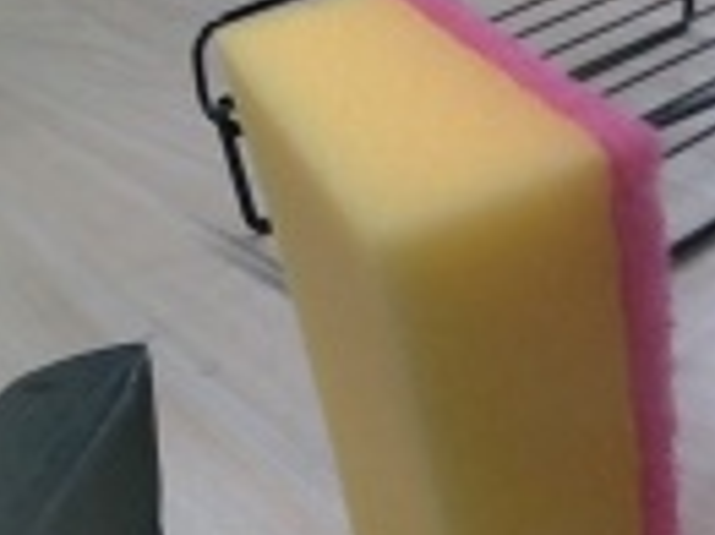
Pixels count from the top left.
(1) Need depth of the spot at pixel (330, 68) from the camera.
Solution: 14.5 centimeters
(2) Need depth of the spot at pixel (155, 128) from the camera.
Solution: 43.4 centimeters
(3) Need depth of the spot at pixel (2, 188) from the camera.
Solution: 41.0 centimeters
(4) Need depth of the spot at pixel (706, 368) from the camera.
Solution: 25.8 centimeters
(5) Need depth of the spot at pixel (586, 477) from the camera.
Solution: 12.9 centimeters
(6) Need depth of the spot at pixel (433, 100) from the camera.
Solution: 13.0 centimeters
